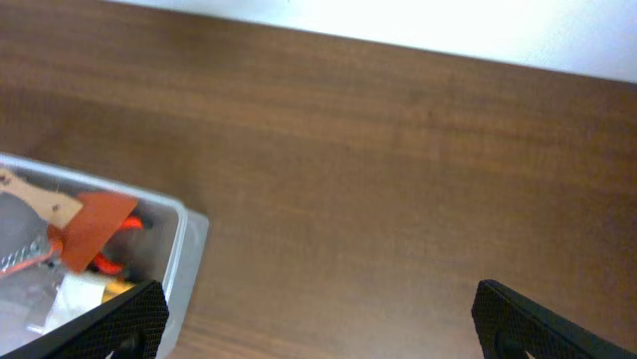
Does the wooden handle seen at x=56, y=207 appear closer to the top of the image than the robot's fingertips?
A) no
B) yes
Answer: B
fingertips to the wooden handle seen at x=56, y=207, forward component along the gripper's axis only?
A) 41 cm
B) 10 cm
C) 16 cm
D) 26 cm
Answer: D
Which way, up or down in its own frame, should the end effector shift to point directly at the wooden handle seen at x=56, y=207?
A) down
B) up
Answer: A
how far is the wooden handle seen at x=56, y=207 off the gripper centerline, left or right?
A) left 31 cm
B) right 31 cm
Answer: A
